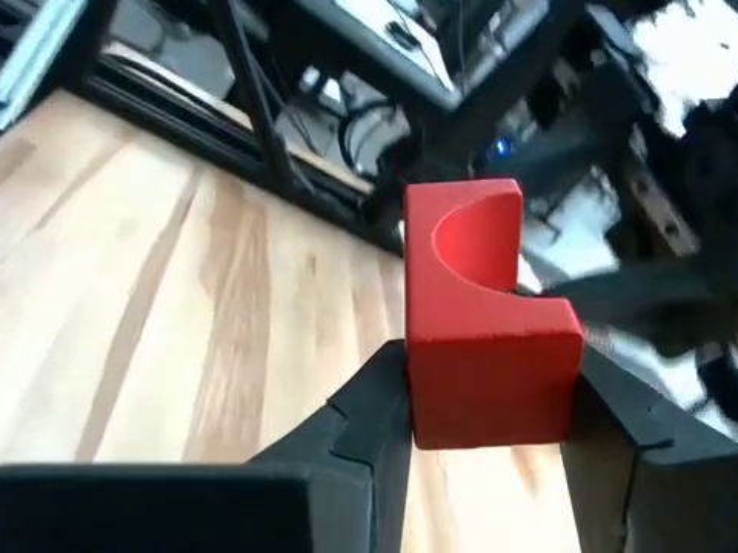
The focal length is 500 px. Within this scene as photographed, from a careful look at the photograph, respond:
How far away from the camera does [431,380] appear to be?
8.5cm

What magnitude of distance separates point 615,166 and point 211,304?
1.035ft

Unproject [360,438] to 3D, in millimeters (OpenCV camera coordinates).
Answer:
(-1, 21, 66)

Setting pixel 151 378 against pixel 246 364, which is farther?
pixel 246 364

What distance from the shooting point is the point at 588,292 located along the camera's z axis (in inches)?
6.13

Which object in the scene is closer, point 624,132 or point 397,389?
point 397,389

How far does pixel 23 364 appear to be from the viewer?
0.293 m

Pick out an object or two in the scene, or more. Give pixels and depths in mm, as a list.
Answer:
- red block (488, 314): 84 mm

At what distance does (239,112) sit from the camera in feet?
2.099

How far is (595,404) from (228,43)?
20.36 inches

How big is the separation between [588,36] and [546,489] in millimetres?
430

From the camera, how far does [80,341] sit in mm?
322

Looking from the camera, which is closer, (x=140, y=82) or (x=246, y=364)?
(x=246, y=364)

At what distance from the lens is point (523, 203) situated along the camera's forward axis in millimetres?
196

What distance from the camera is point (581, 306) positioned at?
15.7cm

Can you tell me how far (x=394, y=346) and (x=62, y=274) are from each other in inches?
12.90

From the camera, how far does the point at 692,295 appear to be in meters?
0.160

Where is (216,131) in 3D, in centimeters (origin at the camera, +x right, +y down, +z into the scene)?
(-17.1, -16.5, 58.4)
